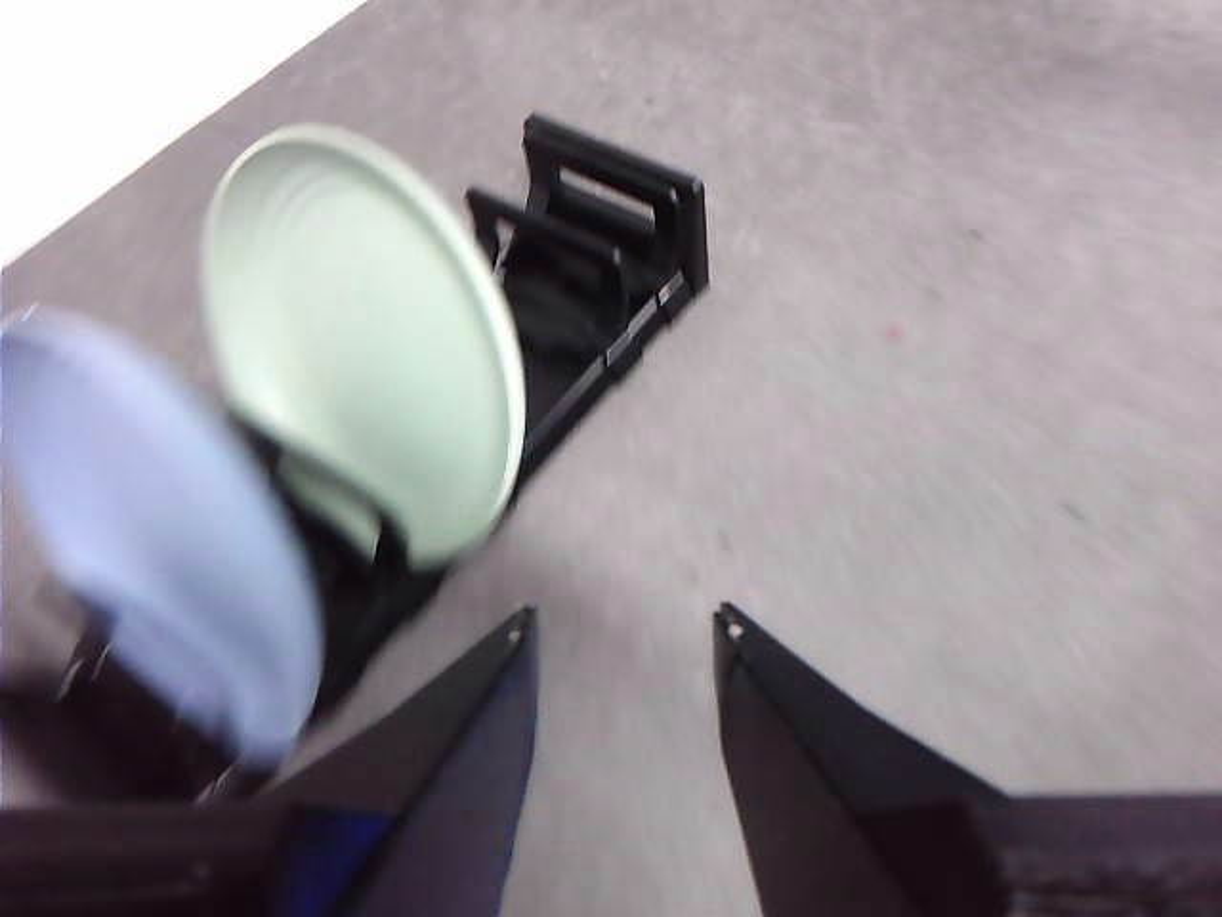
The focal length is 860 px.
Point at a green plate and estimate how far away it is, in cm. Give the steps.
Position in the image: (363, 325)
Endpoints: (241, 158), (490, 527)
Apparent size = √((490 − 241)² + (527 − 158)²) = 445 px
True size ≈ 19.2 cm
Depth = focal length × true size / apparent size = 860 × 19.2 / 445 = 37.1 cm
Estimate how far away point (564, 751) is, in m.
0.381
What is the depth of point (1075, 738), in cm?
36.2
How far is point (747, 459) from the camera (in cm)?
45.0
